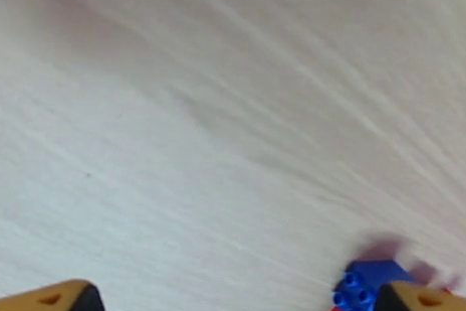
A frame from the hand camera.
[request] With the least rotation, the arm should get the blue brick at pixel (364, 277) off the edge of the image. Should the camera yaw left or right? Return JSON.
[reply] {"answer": "left"}
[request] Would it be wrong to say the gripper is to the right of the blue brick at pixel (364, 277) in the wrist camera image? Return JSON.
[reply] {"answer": "yes"}
